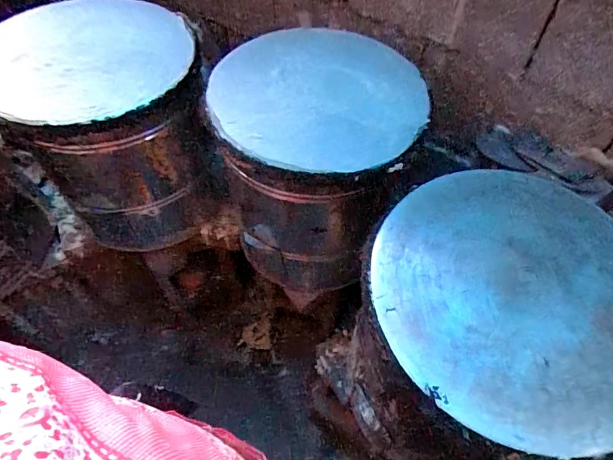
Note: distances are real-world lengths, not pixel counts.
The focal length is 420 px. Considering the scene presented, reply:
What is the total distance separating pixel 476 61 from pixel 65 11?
722 mm

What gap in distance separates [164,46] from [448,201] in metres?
0.549

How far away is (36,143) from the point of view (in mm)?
863

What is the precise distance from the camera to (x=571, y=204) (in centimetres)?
58.4

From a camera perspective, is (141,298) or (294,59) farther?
(141,298)

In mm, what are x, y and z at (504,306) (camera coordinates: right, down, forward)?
(235, 91, 485)

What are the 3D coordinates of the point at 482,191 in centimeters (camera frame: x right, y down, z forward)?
(24.9, -5.4, 57.7)

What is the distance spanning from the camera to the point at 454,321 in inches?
18.99

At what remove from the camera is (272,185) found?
2.204 ft

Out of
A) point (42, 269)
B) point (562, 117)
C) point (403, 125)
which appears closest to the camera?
point (403, 125)

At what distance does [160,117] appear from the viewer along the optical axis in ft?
2.473

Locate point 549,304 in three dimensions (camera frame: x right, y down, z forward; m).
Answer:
(0.292, 0.089, 0.486)

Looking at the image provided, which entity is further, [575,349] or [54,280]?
[54,280]

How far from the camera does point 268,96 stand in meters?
0.686

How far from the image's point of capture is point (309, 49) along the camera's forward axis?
29.16 inches

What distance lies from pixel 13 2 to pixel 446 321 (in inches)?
28.92

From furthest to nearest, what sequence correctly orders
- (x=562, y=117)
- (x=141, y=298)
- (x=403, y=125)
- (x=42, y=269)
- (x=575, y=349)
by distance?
(x=141, y=298) > (x=42, y=269) > (x=562, y=117) > (x=403, y=125) > (x=575, y=349)

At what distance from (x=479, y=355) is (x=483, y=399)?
4.7 centimetres

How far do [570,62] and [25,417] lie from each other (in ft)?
2.844

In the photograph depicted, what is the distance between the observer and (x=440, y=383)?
1.497 feet

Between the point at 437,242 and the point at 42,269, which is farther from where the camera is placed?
the point at 42,269

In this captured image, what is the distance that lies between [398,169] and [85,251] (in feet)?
2.747

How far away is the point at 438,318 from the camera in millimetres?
486
